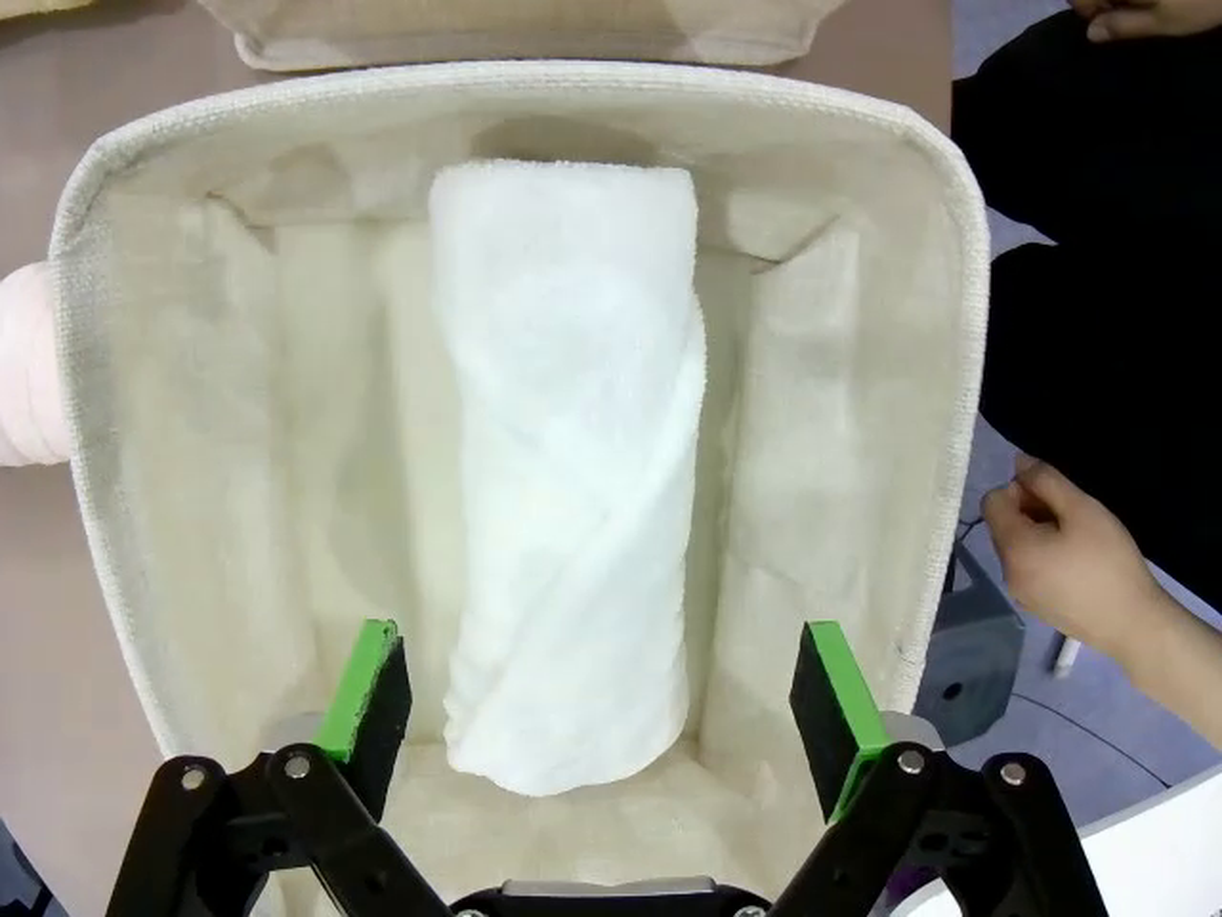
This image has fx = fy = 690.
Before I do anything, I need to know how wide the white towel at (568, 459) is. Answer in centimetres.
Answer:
6.9 cm
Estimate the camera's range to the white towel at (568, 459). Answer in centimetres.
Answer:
18.6 cm
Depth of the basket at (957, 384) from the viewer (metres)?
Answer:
0.164 m
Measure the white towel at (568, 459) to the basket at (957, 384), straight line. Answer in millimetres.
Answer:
106 mm
